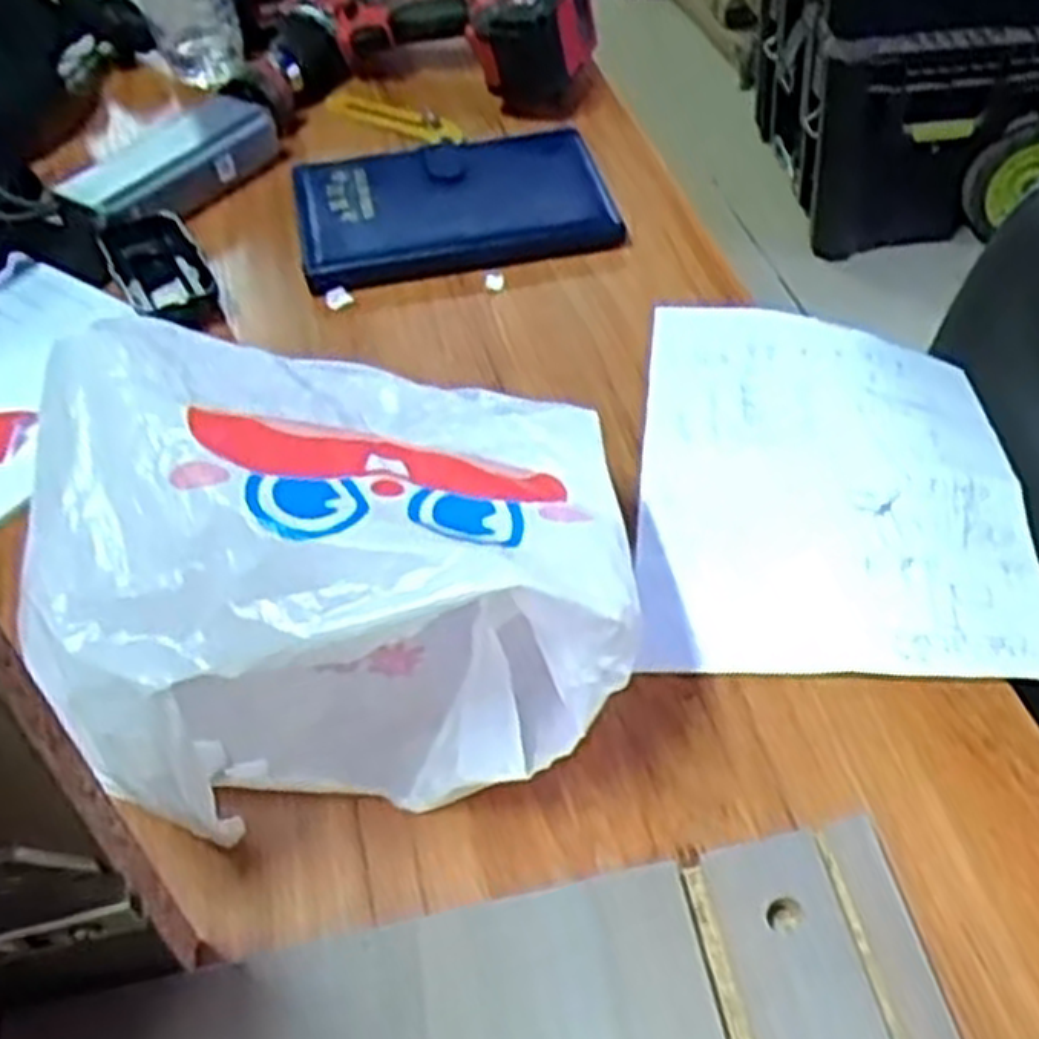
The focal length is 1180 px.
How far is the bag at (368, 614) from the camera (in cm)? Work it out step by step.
Edge pixels: (20, 582), (637, 582)
Actual size: about 26.7 cm
Size in the image = 637 - 20 = 617 px
Depth = focal length * actual size / size in the image = 1180 * 26.7 / 617 = 51.1 cm
